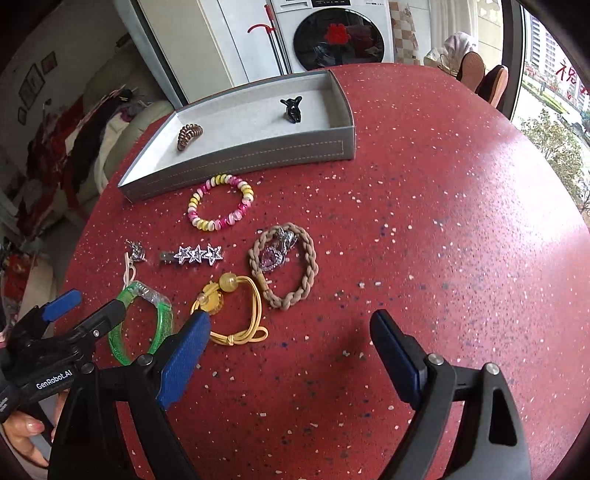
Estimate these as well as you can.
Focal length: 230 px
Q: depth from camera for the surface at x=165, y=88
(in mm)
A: Seen from the camera, the surface at x=165, y=88 lies at a depth of 808 millimeters.
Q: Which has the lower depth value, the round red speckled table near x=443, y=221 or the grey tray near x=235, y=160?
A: In this photo, of the round red speckled table near x=443, y=221 and the grey tray near x=235, y=160, the one closer to the camera is the round red speckled table.
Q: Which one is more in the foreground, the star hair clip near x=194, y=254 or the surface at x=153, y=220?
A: In the depth comparison of the star hair clip near x=194, y=254 and the surface at x=153, y=220, the closer one is the star hair clip near x=194, y=254.
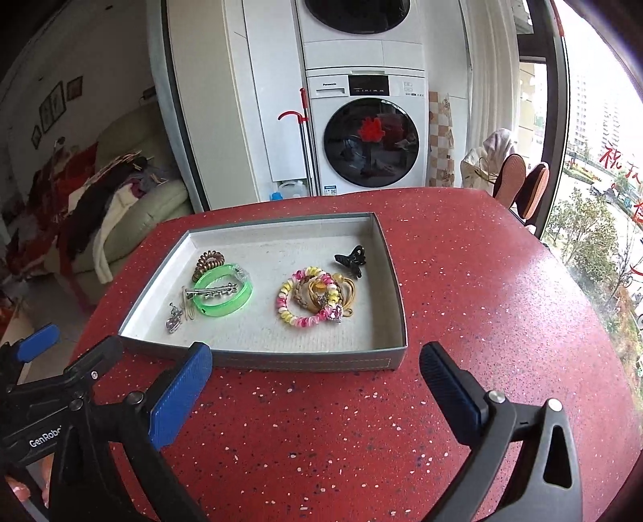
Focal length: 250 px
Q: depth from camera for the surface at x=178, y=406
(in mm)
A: Seen from the camera, the surface at x=178, y=406 lies at a depth of 71 millimeters.
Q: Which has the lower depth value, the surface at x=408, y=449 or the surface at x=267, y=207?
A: In this photo, of the surface at x=408, y=449 and the surface at x=267, y=207, the one closer to the camera is the surface at x=408, y=449.
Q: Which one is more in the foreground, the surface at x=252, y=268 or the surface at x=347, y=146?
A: In the depth comparison of the surface at x=252, y=268 and the surface at x=347, y=146, the closer one is the surface at x=252, y=268.
